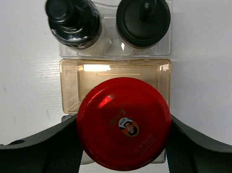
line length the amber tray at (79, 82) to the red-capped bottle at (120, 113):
8.3 inches
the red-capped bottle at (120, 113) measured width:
2.5 inches
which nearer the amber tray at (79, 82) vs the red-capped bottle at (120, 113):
the red-capped bottle
